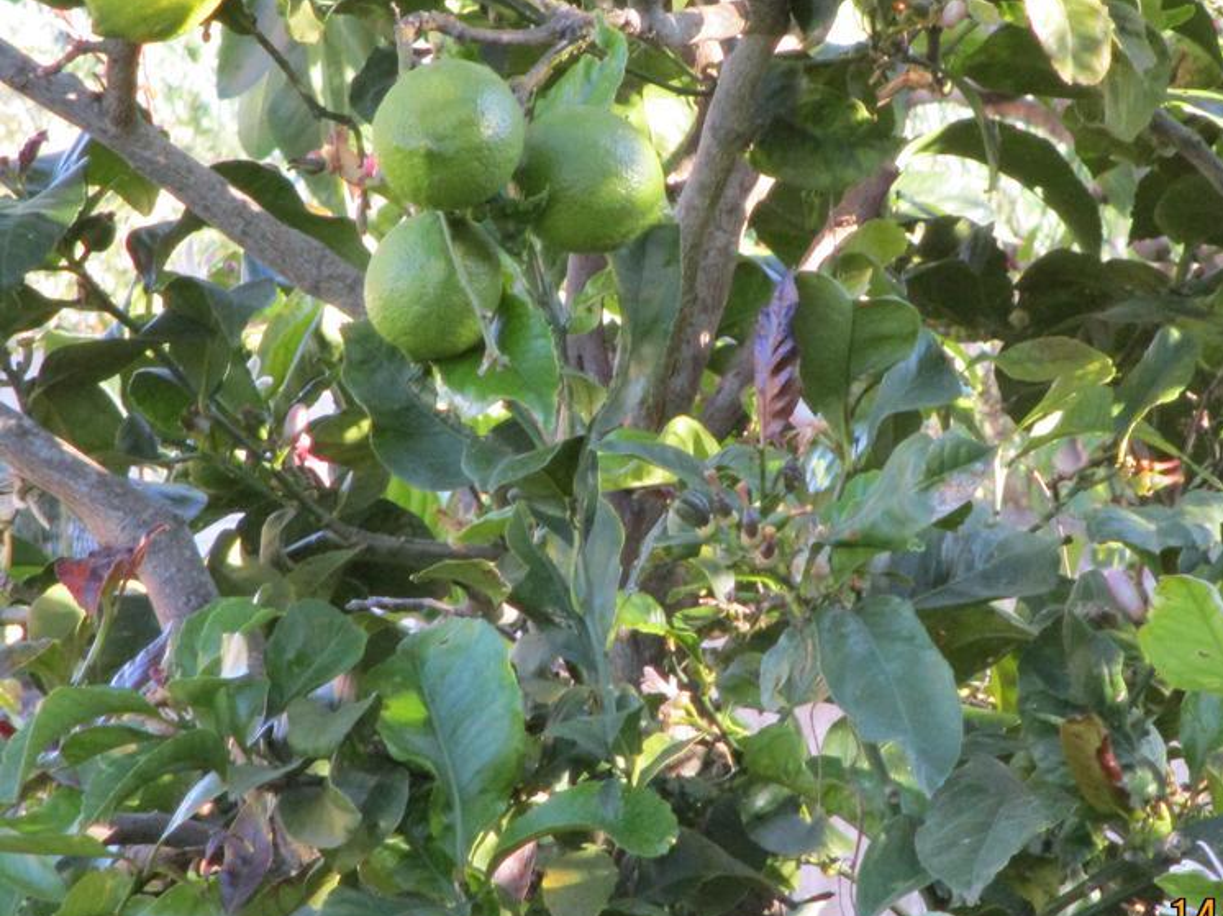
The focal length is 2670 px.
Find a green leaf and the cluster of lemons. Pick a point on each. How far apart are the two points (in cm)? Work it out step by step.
Green leaf: at (456, 723), depth ≈ 105.6 cm
Cluster of lemons: at (468, 169), depth ≈ 91.9 cm
Difference in the image plane ≈ 20.5 cm
Depth difference = 105.6 − 91.9 = 13.7 cm
Straight-line distance = √(difference in the image plane² + depth difference²) = √(20.5² + 13.7²) = 24.7 cm
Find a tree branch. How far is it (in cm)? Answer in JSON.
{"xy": [720, 192], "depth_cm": 117.4}
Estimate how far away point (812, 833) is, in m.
1.18
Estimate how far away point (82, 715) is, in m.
0.99
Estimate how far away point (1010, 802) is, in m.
1.05
